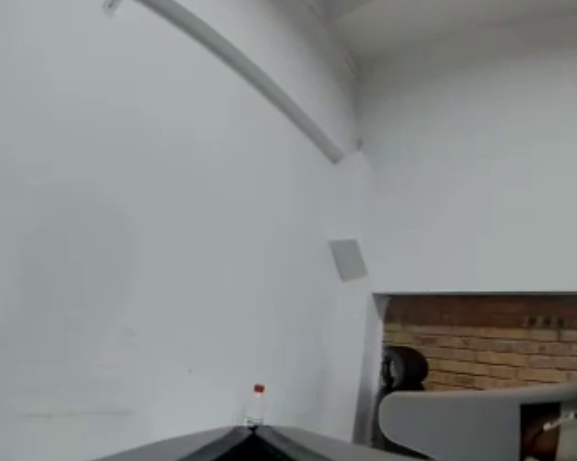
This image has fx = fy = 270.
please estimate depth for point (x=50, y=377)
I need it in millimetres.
373 mm.
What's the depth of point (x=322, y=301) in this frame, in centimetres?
125.4 cm.
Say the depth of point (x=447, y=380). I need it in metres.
1.076 m.
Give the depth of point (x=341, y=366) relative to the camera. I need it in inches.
47.4 in.
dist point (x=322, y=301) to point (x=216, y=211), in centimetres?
70.1 cm.
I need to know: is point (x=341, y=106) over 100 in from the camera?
No.
